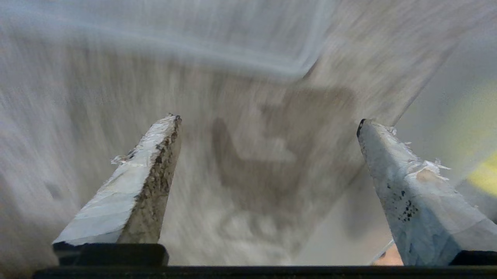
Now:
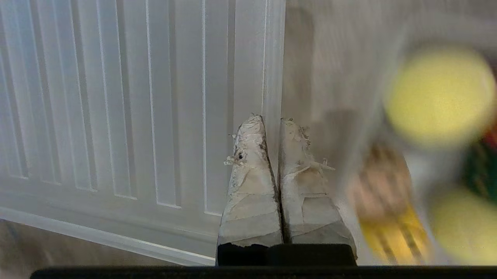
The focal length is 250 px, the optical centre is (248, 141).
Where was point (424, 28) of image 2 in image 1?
out of view
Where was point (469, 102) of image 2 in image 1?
out of view
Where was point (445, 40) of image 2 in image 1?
out of view
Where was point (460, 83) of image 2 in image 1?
out of view
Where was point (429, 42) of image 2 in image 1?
out of view
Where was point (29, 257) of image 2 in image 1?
out of view
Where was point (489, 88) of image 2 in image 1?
out of view
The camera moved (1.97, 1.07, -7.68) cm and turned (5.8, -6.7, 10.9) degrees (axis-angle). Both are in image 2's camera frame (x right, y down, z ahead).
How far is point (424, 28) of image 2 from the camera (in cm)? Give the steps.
Same point in image 1: out of view, so can't triangulate
Depth ≈ 20.0 cm
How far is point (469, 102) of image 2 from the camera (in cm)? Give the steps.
Same point in image 1: out of view, so can't triangulate
Depth ≈ 16.2 cm
